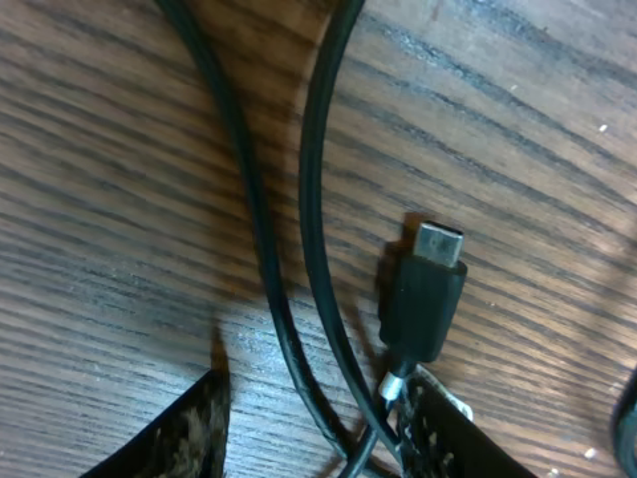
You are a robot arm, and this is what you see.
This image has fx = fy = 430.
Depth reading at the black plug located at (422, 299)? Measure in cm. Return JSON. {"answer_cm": 8.3}
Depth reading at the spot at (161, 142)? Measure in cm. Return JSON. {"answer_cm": 7.2}
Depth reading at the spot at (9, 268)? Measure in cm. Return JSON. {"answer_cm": 8.0}
